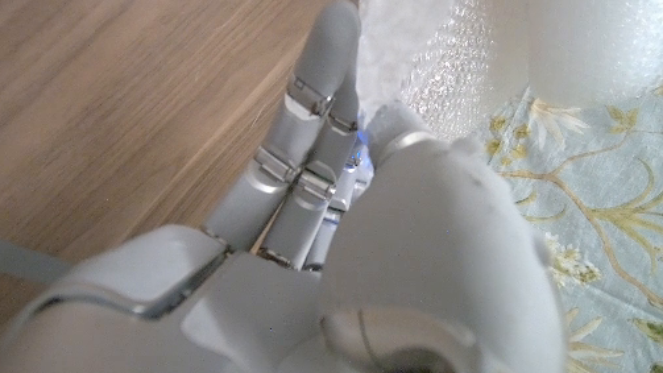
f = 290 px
Query: Is the surface at column 240, row 111 nearer to the camera than the surface at column 502, row 153, or the other way round?
A. the surface at column 240, row 111
B. the surface at column 502, row 153
Result: A.
Query: Is the surface at column 643, row 164 nearer to the camera than the surface at column 190, row 149, or the other way round?
A. the surface at column 190, row 149
B. the surface at column 643, row 164
Result: A.
Query: Is the surface at column 38, row 245 nearer to the camera than the surface at column 610, row 278, or the other way round?
A. the surface at column 38, row 245
B. the surface at column 610, row 278
Result: A.
Query: What's the distance between the surface at column 610, row 278 and the surface at column 643, row 164?
A. 48.7 cm
B. 17.3 cm
C. 24.4 cm
D. 34.5 cm
Result: B.
